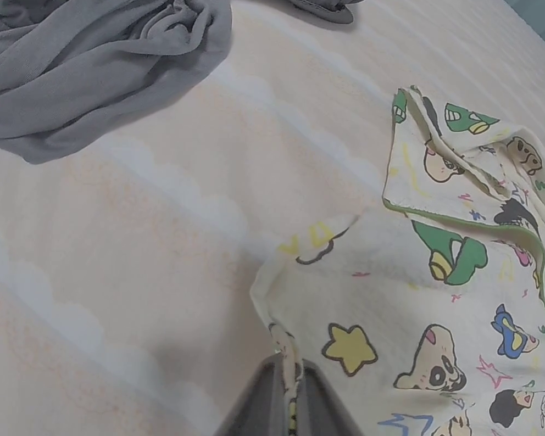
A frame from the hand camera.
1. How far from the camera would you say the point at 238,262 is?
Close to 13.0 centimetres.
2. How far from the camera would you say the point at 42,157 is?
Close to 11.7 centimetres.
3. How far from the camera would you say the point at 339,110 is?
Close to 18.0 centimetres.
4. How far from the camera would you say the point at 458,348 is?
Close to 11.9 centimetres.
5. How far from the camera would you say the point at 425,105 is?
Close to 18.7 centimetres.
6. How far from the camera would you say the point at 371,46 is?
Close to 22.2 centimetres.
